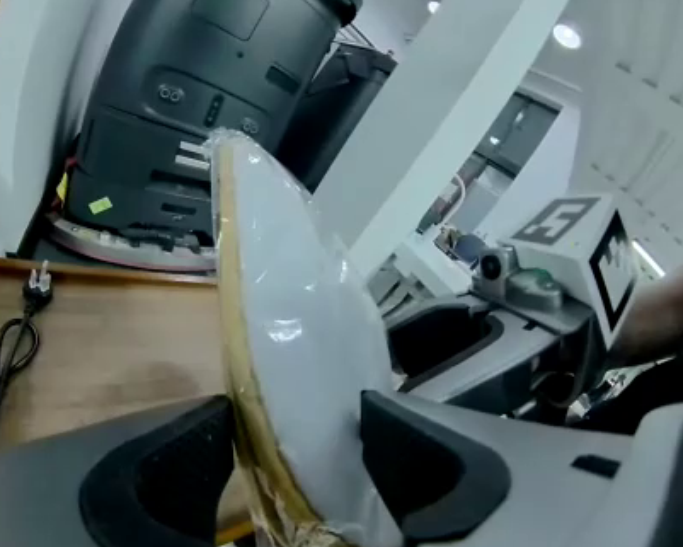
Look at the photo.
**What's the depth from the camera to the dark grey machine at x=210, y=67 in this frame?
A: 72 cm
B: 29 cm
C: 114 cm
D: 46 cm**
D

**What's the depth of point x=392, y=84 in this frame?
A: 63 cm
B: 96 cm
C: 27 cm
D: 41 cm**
A

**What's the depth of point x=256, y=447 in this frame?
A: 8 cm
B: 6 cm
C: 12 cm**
A

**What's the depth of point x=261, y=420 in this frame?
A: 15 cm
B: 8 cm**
B

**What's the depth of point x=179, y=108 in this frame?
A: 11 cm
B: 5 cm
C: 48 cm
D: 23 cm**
C

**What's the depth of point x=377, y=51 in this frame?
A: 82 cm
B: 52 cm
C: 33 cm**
A

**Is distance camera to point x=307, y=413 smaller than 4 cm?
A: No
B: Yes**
A

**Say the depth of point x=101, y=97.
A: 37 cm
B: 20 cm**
A

